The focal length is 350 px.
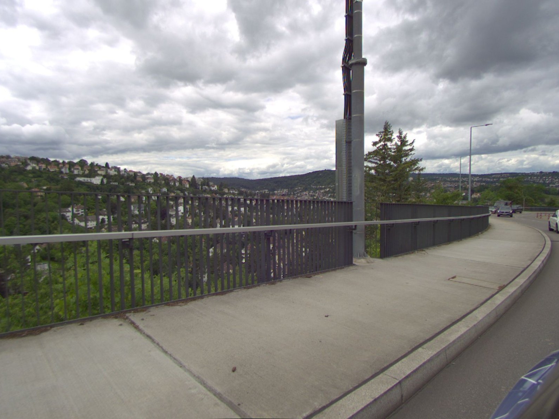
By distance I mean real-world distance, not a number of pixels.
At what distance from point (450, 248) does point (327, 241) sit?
5.87 m

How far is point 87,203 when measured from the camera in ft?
11.3

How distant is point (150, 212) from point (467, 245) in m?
10.8

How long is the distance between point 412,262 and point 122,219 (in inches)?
251

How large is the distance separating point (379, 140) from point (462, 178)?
4263 centimetres

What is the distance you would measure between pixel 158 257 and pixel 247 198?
7493 millimetres

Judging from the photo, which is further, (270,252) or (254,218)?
(270,252)

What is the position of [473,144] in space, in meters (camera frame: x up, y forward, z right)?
(7.18, 41.46, 22.20)

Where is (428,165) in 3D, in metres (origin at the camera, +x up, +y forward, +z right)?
(3.95, 33.60, 13.86)

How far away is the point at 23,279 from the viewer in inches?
443

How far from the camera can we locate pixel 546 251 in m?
11.1

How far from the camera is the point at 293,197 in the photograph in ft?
19.1

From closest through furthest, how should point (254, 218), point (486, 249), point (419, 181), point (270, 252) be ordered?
1. point (254, 218)
2. point (270, 252)
3. point (486, 249)
4. point (419, 181)

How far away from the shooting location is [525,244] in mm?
12629

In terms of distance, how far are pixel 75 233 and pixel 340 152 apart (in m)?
6.01

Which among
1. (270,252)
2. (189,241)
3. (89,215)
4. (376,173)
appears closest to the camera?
(89,215)

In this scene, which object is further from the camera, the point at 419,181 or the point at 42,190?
the point at 419,181

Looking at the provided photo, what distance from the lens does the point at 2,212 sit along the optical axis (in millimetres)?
2980

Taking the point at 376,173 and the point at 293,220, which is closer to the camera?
the point at 293,220

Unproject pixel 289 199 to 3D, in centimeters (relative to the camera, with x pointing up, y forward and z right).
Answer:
(16, 579, 16)

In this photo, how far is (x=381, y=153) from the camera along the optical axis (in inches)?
1275

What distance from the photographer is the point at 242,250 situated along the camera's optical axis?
16.5 ft

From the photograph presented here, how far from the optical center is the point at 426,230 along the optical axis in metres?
10.6
